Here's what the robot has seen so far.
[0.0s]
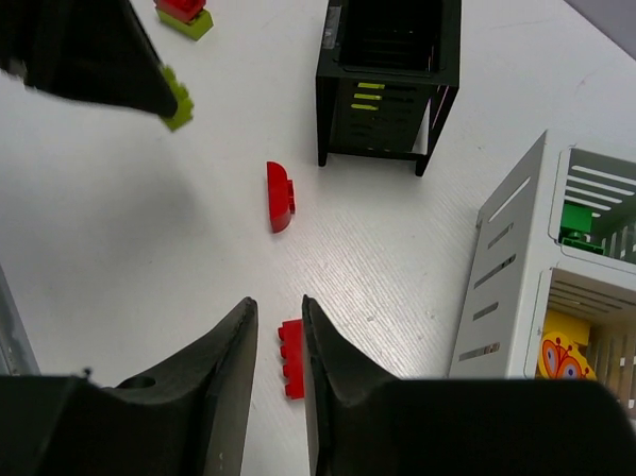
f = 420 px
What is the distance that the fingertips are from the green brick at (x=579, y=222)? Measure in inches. 11.1
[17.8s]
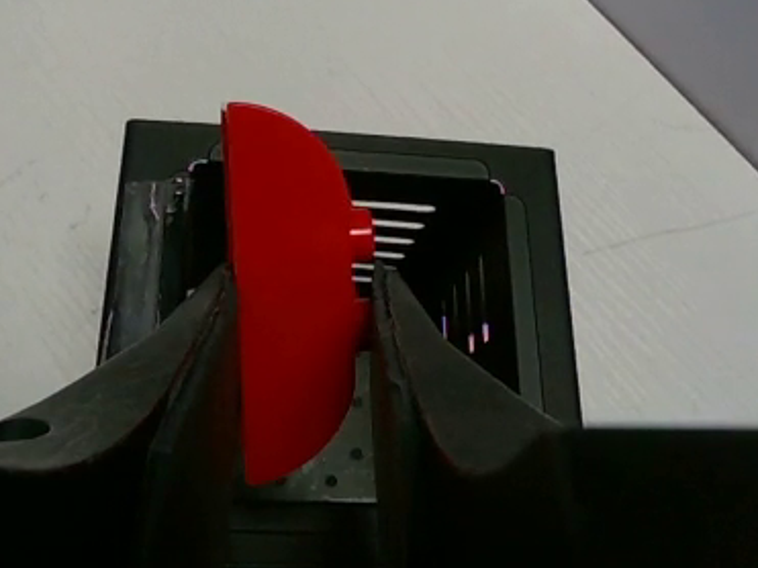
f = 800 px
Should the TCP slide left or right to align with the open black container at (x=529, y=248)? right
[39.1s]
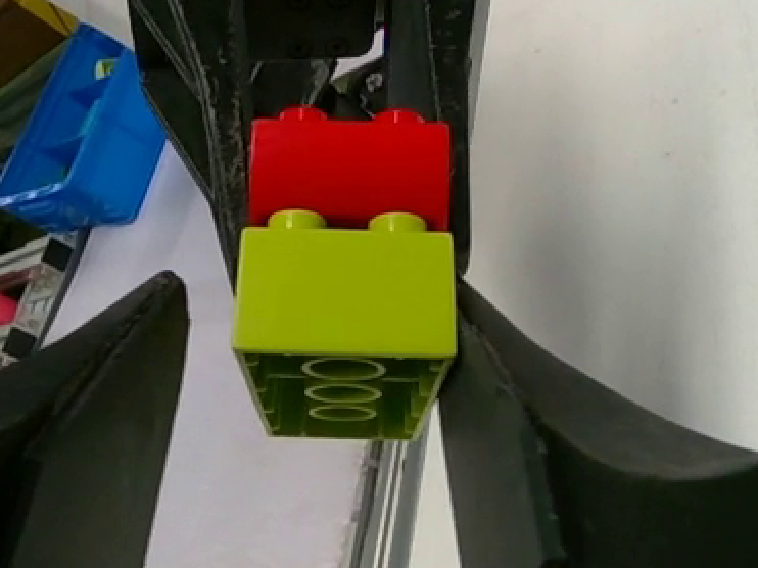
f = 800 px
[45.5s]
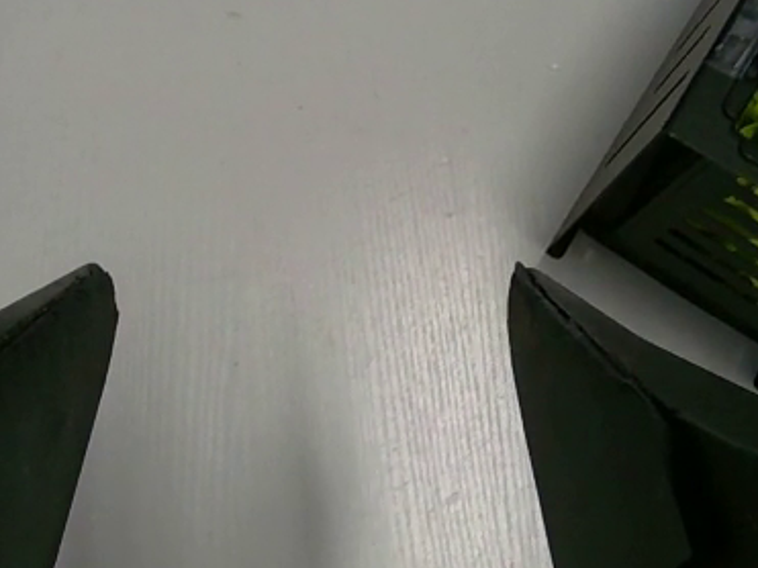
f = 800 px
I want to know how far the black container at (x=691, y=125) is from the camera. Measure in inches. 8.8
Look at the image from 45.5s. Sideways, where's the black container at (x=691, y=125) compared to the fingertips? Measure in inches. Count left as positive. -4.1
